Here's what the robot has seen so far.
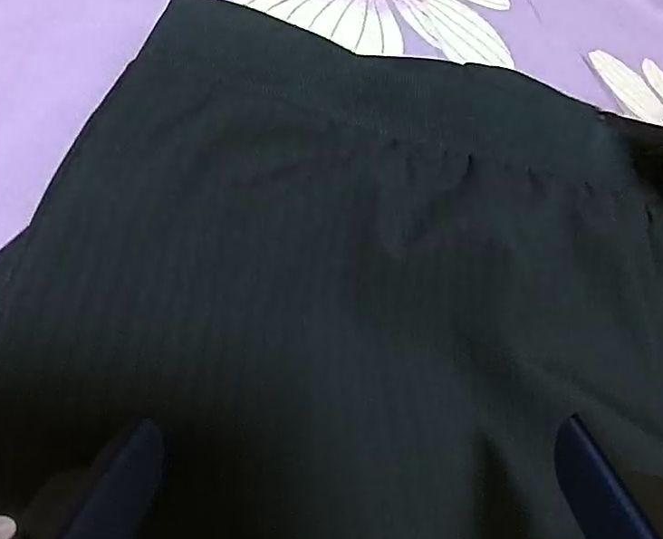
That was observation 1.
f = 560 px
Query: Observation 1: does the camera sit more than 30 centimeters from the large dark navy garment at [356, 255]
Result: Nope.
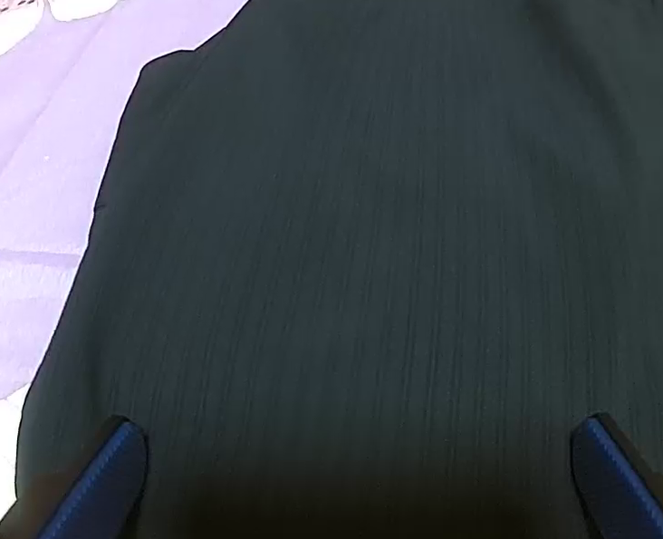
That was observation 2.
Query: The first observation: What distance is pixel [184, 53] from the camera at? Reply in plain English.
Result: About 18 centimeters.
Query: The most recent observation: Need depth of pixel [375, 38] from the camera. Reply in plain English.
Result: It's about 20 centimeters away.
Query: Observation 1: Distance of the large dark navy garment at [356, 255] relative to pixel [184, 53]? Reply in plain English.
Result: Straight line: 9 centimeters.
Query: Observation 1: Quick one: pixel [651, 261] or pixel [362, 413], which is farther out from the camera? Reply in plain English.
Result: The more distant is pixel [651, 261].
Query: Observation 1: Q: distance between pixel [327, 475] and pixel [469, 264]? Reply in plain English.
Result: Roughly 8 centimeters in a straight line.
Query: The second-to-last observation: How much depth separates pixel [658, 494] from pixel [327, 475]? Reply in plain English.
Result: Looks like 5 centimeters.
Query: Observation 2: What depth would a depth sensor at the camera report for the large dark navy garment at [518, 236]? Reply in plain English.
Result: Estimated at 15 centimeters.
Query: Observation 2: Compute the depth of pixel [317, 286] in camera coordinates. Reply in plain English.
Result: Roughly 14 centimeters.
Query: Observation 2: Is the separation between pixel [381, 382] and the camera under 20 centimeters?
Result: Yep.
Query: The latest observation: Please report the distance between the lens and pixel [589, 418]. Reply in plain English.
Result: About 11 centimeters.
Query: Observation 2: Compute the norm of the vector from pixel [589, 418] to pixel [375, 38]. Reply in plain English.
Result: About 16 centimeters, straight-line.
